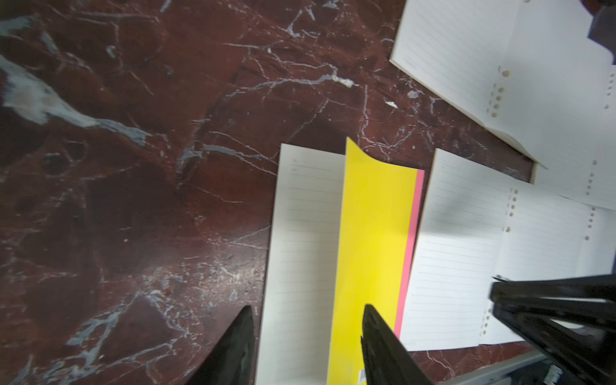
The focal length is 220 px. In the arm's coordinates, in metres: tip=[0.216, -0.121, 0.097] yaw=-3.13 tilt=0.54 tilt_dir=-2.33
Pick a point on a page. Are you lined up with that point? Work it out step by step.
Page: at (452, 38)
Where the gripper would land: (266, 248)
Gap right in the picture ≈ 0.194 m
Gap up in the picture ≈ 0.186 m
Picture right, in the arm's axes = (cos(yaw), sin(yaw)) = (cos(-3.13), sin(-3.13)) = (-1.000, -0.012)
Picture up, in the arm's axes = (-sin(yaw), cos(yaw)) = (0.012, -1.000)
Move = gap right × picture right + gap up × picture up = 0.194 × (-1.000, -0.012) + 0.186 × (0.012, -1.000) = (-0.192, -0.188) m
New position = tip + move = (0.216, -0.121) + (-0.192, -0.188) = (0.024, -0.309) m
Distance to move = √((-0.192)² + (-0.188)²) = 0.269 m
Lined up (within 0.02 m)? 0.269 ≥ 0.02, so no
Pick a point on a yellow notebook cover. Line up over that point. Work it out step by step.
Yellow notebook cover: at (381, 195)
Where the gripper would land: (266, 248)
Gap right in the picture ≈ 0.109 m
Gap up in the picture ≈ 0.036 m
Picture right, in the arm's axes = (cos(yaw), sin(yaw)) = (cos(-3.13), sin(-3.13)) = (-1.000, -0.012)
Picture up, in the arm's axes = (-sin(yaw), cos(yaw)) = (0.012, -1.000)
Move = gap right × picture right + gap up × picture up = 0.109 × (-1.000, -0.012) + 0.036 × (0.012, -1.000) = (-0.109, -0.037) m
New position = tip + move = (0.216, -0.121) + (-0.109, -0.037) = (0.107, -0.158) m
Distance to move = √((-0.109)² + (-0.037)²) = 0.115 m
Lined up already (within 0.02 m)? 0.115 ≥ 0.02, so no
